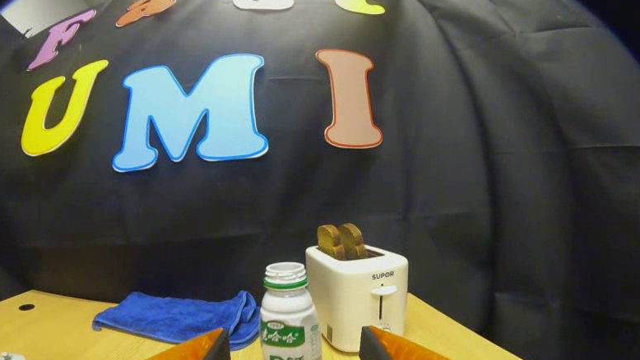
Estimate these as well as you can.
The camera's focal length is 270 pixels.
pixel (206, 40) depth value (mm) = 558
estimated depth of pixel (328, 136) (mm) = 587
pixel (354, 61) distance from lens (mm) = 638
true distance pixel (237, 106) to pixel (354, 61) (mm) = 338
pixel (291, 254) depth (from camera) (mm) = 530
